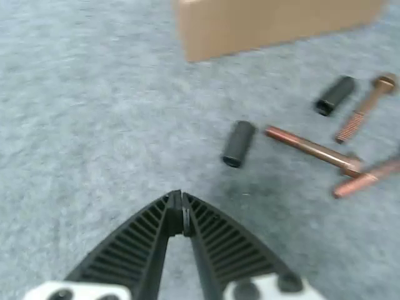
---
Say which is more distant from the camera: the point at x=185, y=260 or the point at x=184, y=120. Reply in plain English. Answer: The point at x=184, y=120, by depth.
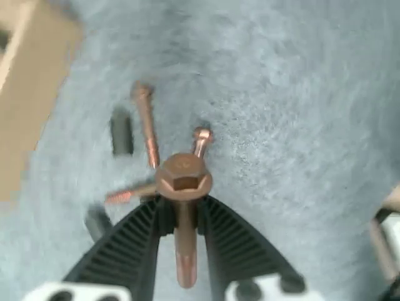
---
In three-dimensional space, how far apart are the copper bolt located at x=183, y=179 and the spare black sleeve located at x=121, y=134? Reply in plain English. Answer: ~0.157m
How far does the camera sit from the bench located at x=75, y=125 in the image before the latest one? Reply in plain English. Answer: I'd say 0.247m.
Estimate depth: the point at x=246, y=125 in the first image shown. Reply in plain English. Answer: Depth: 0.221m.
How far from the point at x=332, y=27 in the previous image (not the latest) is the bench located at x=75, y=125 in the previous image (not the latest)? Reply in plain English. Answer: Around 0.252m.
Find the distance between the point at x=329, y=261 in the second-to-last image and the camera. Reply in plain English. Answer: Maybe 0.195m.
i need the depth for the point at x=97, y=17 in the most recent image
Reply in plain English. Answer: I'd estimate 0.254m.
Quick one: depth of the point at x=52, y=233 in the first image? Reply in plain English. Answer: I'd say 0.212m.
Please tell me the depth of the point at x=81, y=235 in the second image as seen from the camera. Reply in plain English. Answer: That's 0.273m.
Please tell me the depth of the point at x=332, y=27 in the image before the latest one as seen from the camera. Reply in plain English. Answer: Around 0.266m.
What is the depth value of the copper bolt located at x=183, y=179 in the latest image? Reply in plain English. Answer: Close to 0.102m.
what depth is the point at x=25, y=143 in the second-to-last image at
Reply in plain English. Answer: Depth: 0.242m.
